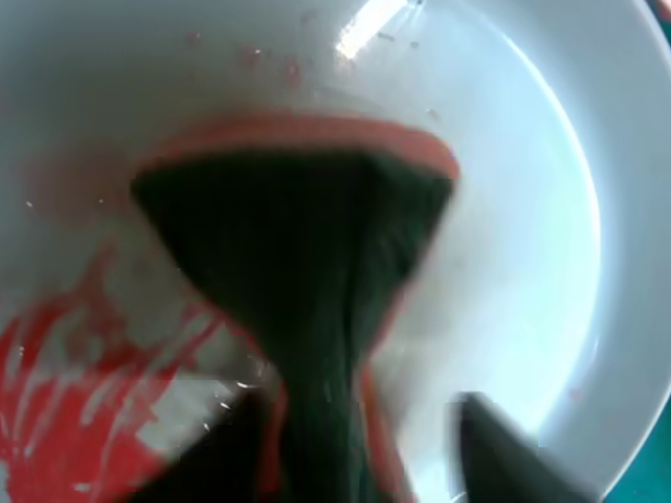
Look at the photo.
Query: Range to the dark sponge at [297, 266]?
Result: 72 millimetres
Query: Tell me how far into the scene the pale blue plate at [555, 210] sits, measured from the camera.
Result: 101 millimetres
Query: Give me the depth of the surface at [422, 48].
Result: 84 millimetres
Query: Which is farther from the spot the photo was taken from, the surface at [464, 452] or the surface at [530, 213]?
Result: The surface at [530, 213]
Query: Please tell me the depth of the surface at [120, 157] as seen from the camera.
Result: 85 millimetres
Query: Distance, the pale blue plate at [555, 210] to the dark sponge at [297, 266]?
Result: 64 millimetres
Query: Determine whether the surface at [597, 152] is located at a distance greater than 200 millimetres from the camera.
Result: No
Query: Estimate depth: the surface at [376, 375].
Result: 110 millimetres
